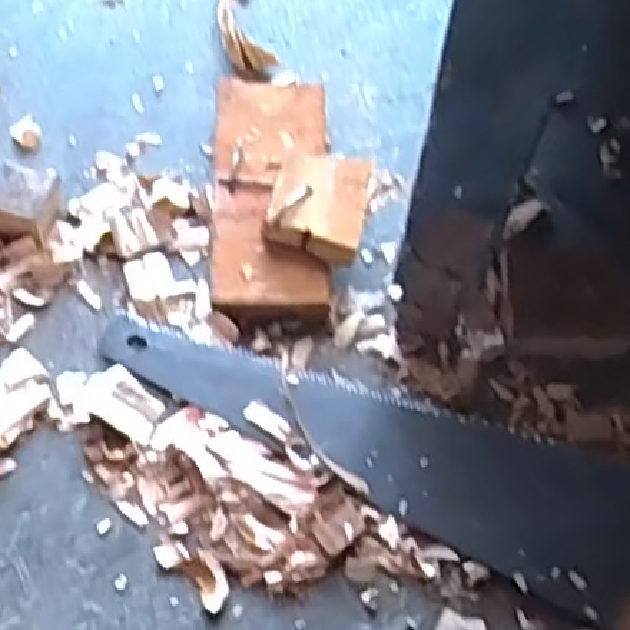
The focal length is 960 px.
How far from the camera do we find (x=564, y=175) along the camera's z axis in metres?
0.70

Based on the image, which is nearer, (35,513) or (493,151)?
(493,151)

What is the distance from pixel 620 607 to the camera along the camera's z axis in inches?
22.26

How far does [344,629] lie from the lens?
571 millimetres

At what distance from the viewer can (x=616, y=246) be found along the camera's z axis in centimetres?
67.1

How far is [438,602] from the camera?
577 millimetres

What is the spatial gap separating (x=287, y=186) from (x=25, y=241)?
18.6cm

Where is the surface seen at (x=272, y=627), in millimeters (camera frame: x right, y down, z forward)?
(-25, 182, 568)

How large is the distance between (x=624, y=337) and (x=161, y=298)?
0.30 metres

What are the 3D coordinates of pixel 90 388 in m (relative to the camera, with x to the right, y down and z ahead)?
(-0.143, 0.047, 0.607)

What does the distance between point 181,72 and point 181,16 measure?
0.176ft

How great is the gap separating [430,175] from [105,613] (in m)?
0.32

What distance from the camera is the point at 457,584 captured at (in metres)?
0.58

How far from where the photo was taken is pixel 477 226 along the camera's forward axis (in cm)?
51.6

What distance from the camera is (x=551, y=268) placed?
0.64 m

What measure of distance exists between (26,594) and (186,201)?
27.8 cm

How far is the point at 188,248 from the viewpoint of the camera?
65.8 cm

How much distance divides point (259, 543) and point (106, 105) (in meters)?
0.34

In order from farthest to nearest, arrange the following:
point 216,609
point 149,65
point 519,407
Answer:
point 149,65
point 519,407
point 216,609

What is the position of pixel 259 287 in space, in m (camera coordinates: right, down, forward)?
(-0.036, -0.018, 0.622)

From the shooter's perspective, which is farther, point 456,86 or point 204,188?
point 204,188

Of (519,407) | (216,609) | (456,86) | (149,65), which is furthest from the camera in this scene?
(149,65)

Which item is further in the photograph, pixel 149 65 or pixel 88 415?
pixel 149 65
